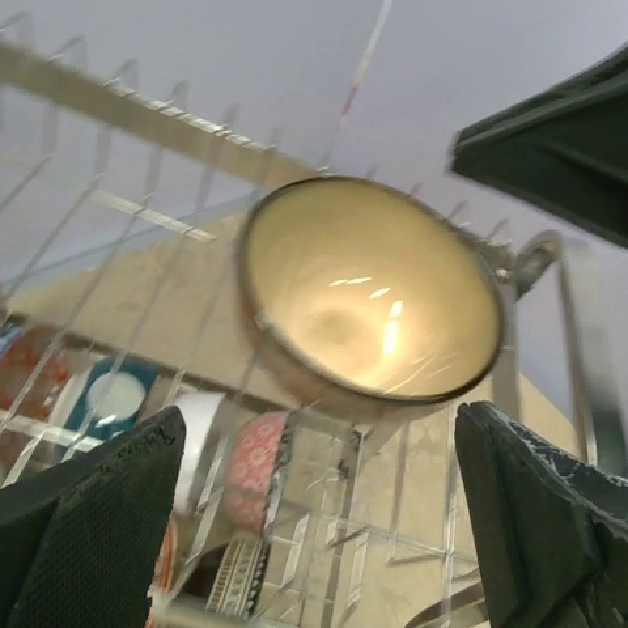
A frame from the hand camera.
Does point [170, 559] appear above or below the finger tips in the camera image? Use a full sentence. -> Point [170, 559] appears below the finger tips in the camera image.
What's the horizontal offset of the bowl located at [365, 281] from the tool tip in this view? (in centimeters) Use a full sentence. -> Seen from the wrist camera, the bowl located at [365, 281] is offset from the fingertips by 1.1 cm right.
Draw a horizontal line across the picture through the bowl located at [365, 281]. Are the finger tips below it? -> Yes.
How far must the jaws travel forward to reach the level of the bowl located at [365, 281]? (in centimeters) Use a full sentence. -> The forward distance from the fingertips along the approach axis to the bowl located at [365, 281] is 12.9 cm.
